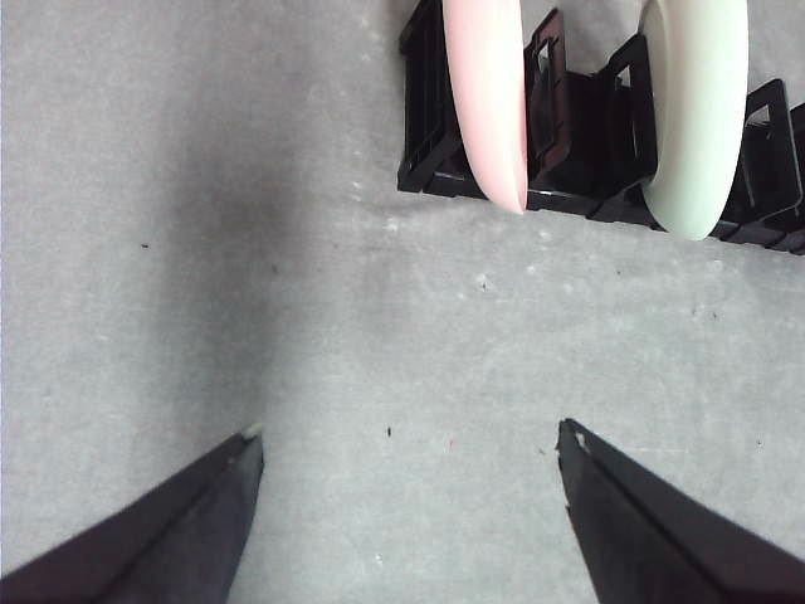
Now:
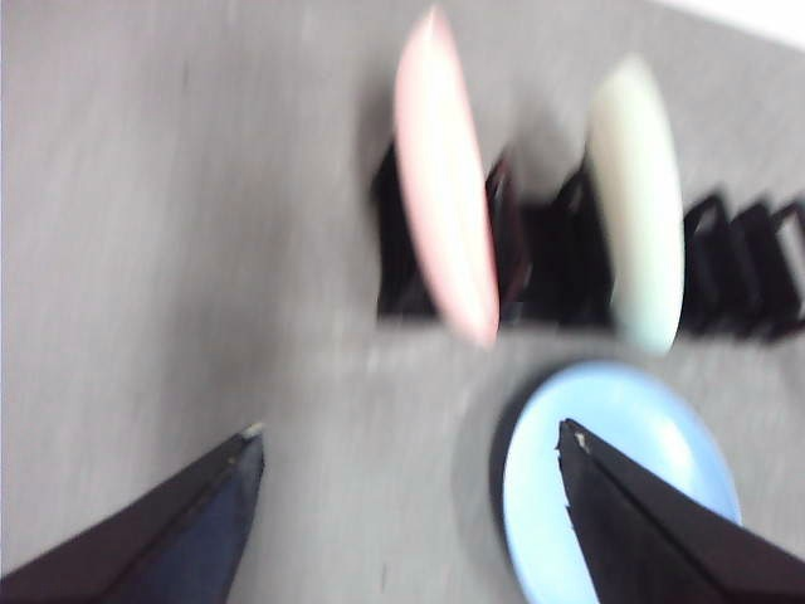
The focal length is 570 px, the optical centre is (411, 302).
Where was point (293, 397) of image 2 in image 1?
[307, 256]
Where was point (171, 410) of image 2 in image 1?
[179, 257]
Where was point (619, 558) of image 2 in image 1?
on the gripper
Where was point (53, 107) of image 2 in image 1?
out of view
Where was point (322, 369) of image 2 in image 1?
[338, 230]
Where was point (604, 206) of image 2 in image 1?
[662, 75]
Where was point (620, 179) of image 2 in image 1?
[690, 38]
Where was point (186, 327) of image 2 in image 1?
[196, 171]
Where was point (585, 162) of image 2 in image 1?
[645, 25]
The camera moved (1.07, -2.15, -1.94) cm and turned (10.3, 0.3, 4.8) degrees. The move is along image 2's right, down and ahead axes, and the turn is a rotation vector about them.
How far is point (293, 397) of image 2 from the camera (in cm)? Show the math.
Same point in image 1: (307, 256)
Lens distortion: small
Without the rotation = (307, 256) rotated by (-10.3, -0.3, -4.8) degrees = (304, 368)
Parallax in y = 368 - 397 = -29 px
Pixels from centre = 368 - 302 = 66 px
Depth = (focal length × move down - pixels from centre × move ahead) / parallax = (570 × (-2.15) - 66 × (-1.94)) / (-29) = (-1225.5 - (-128.04)) / (-29) = -1097.46 / (-29) = 37.8 cm
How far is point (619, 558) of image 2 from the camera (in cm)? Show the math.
Same point in image 1: it moves with the camera, so can't triangulate
Depth ≈ 9.3 cm
